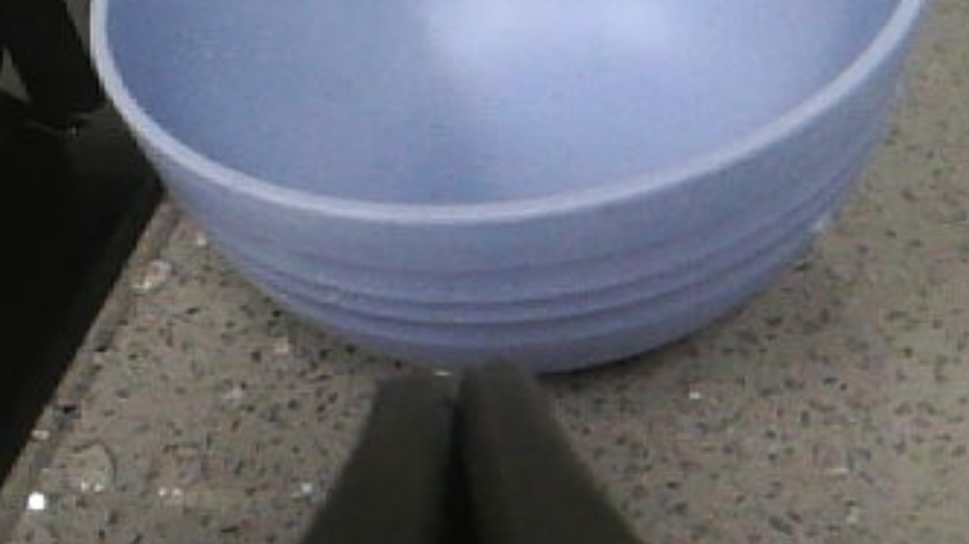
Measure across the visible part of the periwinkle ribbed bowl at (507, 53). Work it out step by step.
Physical span ≈ 13.0 cm
Opposite edges: (97, 59), (903, 59)
Apparent span = 903 - 97 = 806 px
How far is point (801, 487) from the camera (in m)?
0.242
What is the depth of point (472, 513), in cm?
9.0
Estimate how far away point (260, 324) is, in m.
0.291
